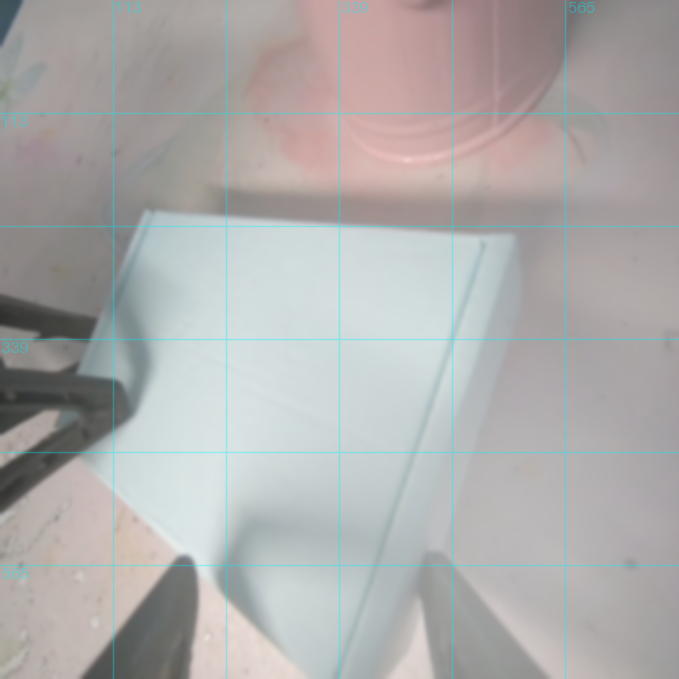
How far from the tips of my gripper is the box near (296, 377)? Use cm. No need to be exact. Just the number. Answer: 5
